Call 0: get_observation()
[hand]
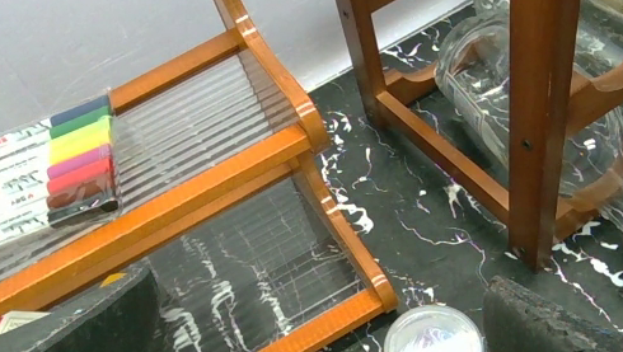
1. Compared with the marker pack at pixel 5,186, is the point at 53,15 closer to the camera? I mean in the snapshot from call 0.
no
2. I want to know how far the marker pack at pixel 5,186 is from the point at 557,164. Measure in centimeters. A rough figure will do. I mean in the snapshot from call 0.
33
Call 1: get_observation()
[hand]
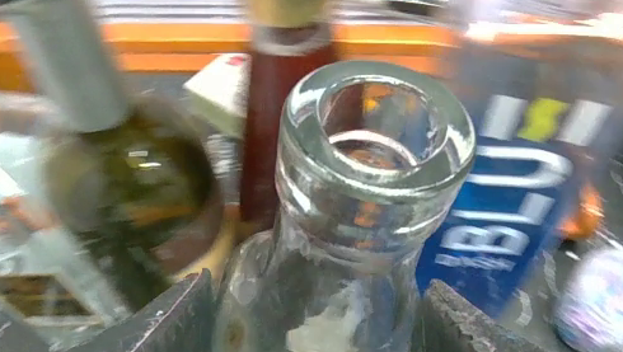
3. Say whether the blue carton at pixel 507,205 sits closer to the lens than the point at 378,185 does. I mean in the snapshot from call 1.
no
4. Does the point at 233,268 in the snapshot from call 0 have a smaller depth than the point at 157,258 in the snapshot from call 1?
no
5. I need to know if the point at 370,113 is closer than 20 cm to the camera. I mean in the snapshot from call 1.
yes
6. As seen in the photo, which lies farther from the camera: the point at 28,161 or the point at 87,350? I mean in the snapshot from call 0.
point at 28,161
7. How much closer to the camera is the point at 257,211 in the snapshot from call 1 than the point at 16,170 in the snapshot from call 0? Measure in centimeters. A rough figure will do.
10
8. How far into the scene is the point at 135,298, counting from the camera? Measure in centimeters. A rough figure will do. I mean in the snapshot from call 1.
27
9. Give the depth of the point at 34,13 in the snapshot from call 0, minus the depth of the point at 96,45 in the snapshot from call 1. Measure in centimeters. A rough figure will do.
30
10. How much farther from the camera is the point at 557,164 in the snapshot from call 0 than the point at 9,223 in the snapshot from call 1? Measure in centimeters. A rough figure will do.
8
